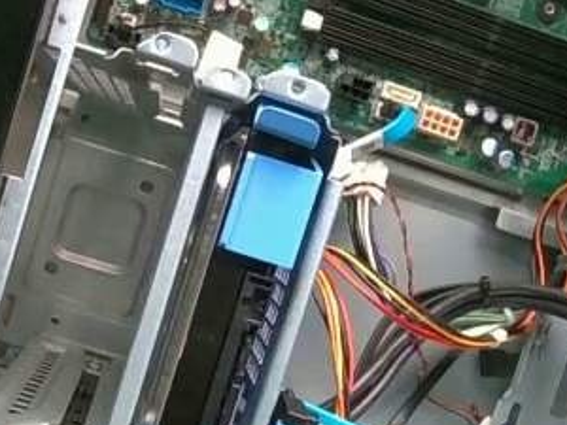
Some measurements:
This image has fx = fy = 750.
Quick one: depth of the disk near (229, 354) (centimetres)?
Looks like 20.5 centimetres.
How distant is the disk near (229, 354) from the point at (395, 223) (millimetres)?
Best guess: 183 millimetres.
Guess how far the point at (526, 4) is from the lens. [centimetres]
Looks like 36.3 centimetres.
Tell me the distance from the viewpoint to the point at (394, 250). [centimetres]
It's 37.2 centimetres away.
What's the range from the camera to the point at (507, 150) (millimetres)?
Approximately 363 millimetres.
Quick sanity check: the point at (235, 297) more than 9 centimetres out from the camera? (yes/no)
yes
